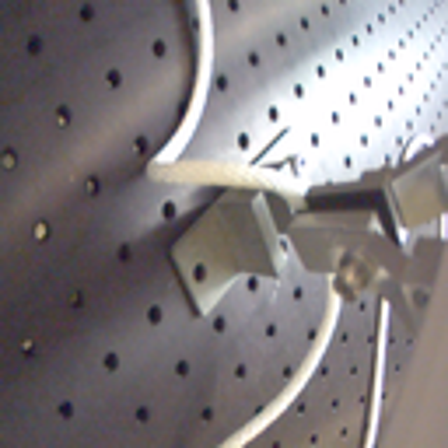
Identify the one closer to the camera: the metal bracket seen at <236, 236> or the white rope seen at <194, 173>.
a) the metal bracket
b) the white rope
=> b
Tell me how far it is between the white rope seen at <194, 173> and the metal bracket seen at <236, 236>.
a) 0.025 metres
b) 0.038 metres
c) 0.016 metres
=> b
